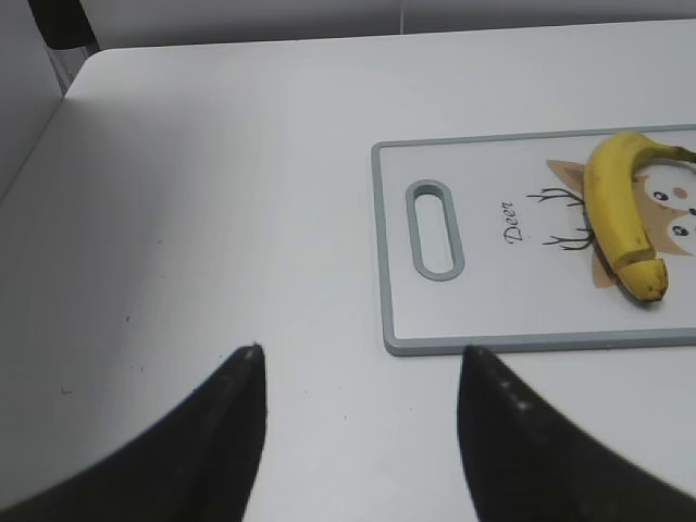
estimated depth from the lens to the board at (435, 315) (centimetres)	39
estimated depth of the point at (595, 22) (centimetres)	68
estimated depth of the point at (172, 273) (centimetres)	43
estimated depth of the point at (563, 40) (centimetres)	62
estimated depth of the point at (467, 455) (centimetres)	11
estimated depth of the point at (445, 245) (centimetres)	43
